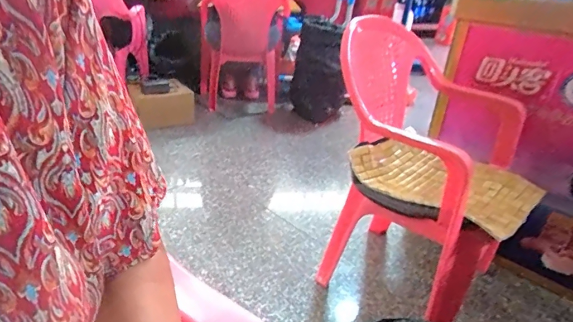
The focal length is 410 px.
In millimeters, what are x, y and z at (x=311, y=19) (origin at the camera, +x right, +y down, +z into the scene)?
(152, -907, 2706)

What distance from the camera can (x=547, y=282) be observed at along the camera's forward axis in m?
1.223

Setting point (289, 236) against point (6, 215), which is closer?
point (6, 215)

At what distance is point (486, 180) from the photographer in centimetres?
102.7

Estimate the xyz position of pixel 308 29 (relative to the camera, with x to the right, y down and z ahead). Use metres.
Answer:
(0.135, -0.844, 2.707)

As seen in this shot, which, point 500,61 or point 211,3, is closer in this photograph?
point 500,61

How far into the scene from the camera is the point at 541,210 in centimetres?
119.1

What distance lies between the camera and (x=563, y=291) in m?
1.198

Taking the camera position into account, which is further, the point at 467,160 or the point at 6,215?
the point at 467,160

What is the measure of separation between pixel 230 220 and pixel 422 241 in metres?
0.623

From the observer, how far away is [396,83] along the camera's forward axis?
3.943 feet

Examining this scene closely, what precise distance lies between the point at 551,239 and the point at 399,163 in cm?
46.6

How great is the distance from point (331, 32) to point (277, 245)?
64.78 inches

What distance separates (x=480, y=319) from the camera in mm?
1123

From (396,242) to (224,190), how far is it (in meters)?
0.646

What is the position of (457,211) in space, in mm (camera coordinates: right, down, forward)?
(326, 99, 825)

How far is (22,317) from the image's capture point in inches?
6.59

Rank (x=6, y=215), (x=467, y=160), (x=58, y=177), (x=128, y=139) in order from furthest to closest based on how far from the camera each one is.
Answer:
(x=467, y=160)
(x=128, y=139)
(x=58, y=177)
(x=6, y=215)

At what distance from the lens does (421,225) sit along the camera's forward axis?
89.0 centimetres

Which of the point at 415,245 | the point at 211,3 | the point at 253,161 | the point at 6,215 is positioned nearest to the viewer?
the point at 6,215

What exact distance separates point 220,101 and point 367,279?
162.3 centimetres

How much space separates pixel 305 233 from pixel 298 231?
24 millimetres

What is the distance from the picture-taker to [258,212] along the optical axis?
144.6 cm
